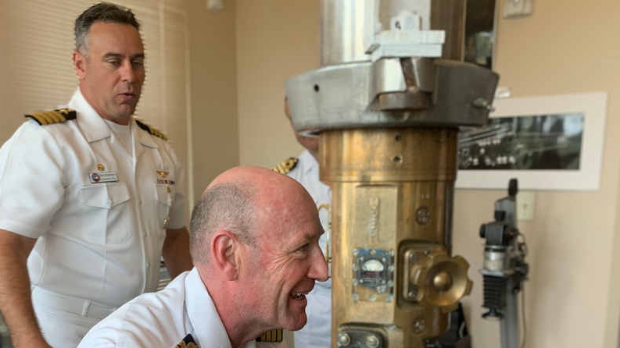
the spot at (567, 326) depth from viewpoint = 117.8 in.
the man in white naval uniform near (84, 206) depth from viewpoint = 75.1 in.
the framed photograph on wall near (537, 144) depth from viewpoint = 115.3 in.
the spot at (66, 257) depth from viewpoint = 75.5 in.
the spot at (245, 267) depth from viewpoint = 57.6 in.
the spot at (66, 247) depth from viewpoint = 75.5 in.
